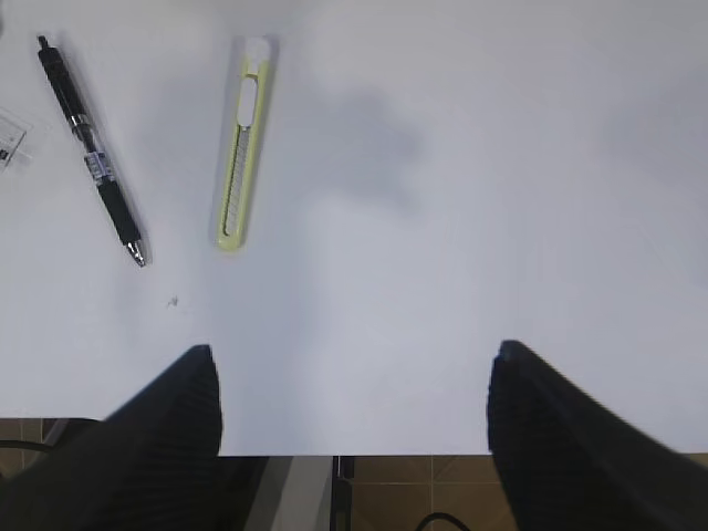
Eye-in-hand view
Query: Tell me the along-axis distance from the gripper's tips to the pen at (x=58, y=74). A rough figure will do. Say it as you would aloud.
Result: Twenty-four centimetres.
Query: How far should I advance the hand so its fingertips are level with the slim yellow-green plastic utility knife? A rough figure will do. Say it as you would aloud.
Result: Twenty-two centimetres.
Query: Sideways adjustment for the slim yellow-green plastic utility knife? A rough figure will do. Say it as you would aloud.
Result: Six centimetres to the left.
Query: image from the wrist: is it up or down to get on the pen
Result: Up.
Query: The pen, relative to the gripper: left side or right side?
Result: Left.
